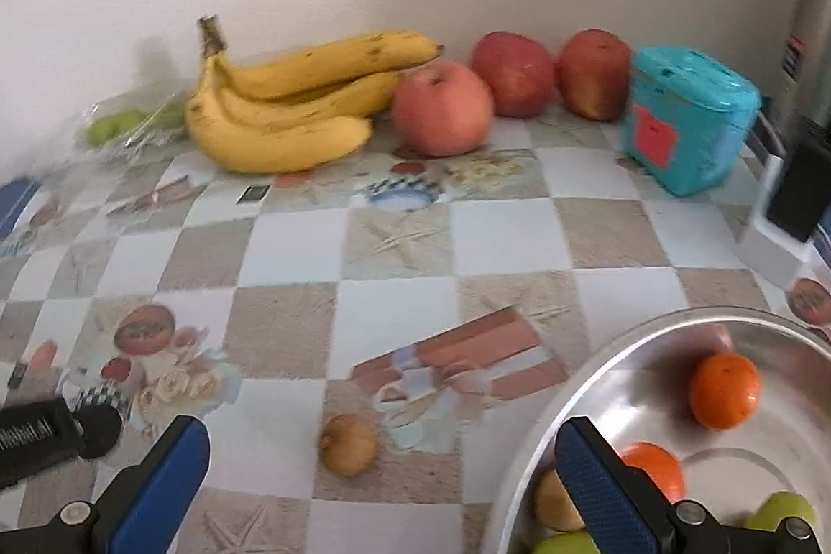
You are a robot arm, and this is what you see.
(1) Looking at the picture, what's the actual width of the small brown fruit?
Solution: Approximately 0.026 meters.
